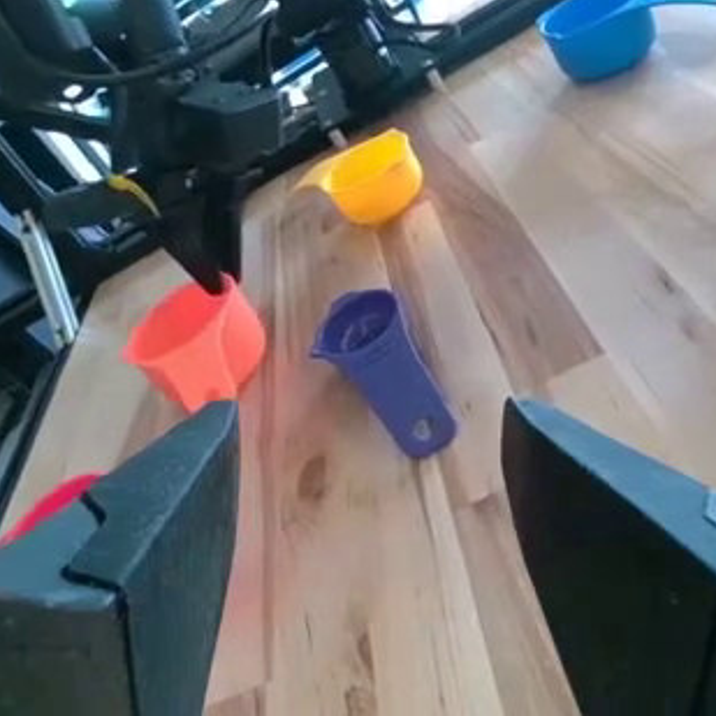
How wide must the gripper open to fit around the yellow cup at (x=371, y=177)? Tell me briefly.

Somewhere near 7.1 centimeters.

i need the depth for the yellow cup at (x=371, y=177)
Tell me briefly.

Approximately 58.0 centimeters.

